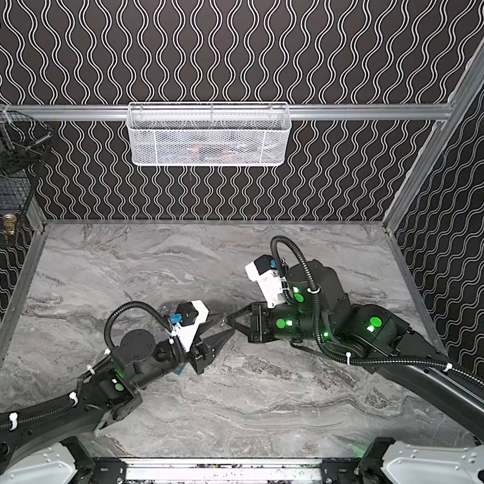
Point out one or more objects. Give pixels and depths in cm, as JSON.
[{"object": "aluminium base rail", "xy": [178, 480], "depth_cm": 77.1}]
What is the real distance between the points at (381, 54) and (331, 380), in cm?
78.2
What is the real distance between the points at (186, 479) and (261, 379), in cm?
27.7
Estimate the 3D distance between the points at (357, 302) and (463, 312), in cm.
24.2
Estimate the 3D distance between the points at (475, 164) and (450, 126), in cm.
14.3
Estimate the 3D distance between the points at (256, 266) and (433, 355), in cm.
28.5
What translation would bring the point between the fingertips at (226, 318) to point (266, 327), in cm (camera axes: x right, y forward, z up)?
5.8, -8.6, -0.2
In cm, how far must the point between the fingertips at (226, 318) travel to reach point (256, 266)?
11.8
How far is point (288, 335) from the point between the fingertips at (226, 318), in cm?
13.6
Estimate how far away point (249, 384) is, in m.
0.888
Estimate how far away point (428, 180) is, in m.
1.071
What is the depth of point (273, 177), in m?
1.135
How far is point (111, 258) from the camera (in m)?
1.132
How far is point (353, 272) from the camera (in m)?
1.098
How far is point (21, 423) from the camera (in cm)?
48.1
